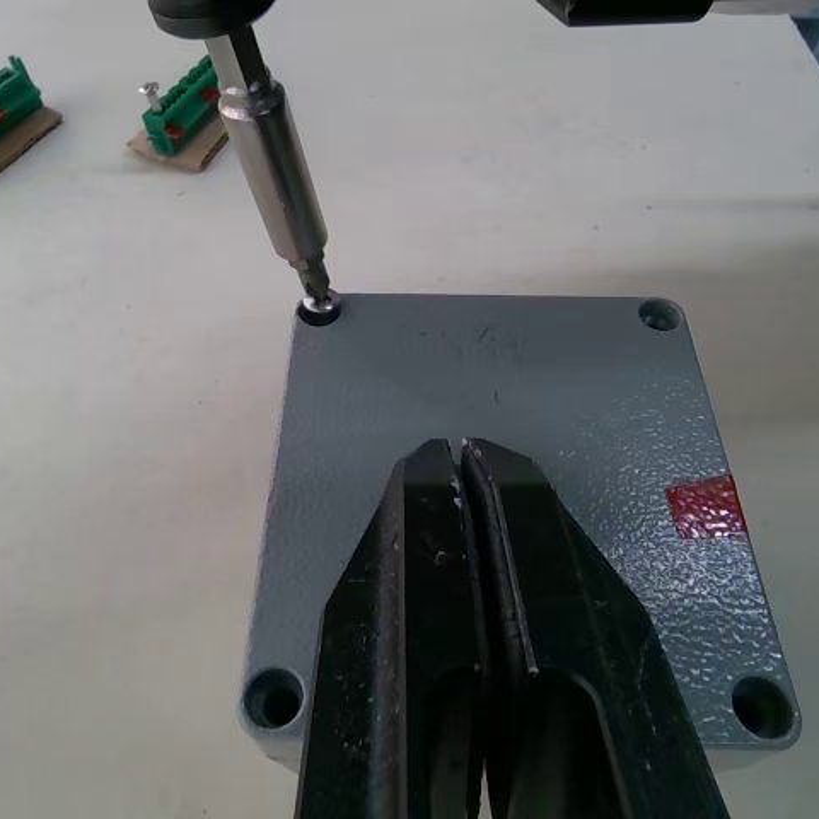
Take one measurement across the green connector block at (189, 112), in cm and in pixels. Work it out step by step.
True span ≈ 1.6 cm
Opposite edges: (169, 91), (202, 126)
Span in pixels = √((202 − 169)² + (126 − 91)²) = 48 px
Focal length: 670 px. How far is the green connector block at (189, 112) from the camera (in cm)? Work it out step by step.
Distance from the camera = focal length × true span ÷ span in pixels = 670 × 1.6 ÷ 48 = 22.3 cm
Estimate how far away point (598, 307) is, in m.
0.121
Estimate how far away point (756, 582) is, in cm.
9.4
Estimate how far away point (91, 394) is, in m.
0.183
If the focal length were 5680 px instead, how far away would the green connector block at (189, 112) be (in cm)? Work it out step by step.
Distance from the camera = focal length × true span ÷ span in pixels = 5680 × 1.6 ÷ 48 = 189.3 cm
